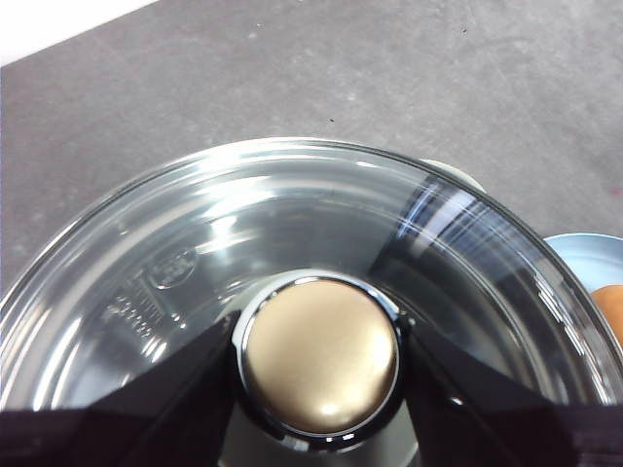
the surface at [302, 34] camera depth	52.0 centimetres
viewer distance to the surface at [518, 275]	16.6 centimetres
the surface at [473, 282] distance from viewpoint	17.4 centimetres
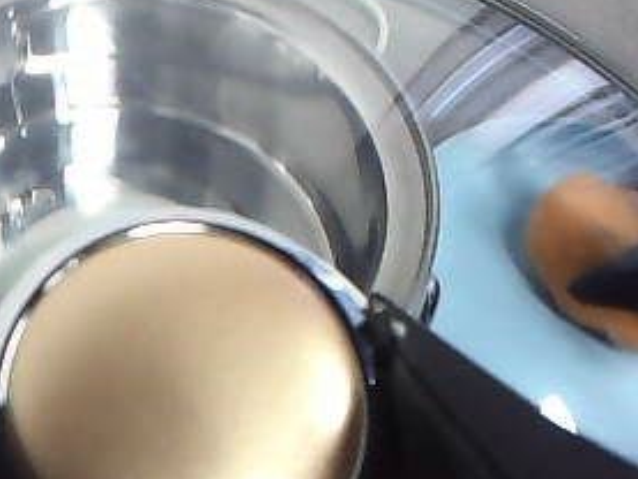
the surface at [563, 452] camera depth	9.7 centimetres
viewer distance to the surface at [542, 378]	51.6 centimetres
the surface at [544, 261] distance from viewpoint	53.2 centimetres
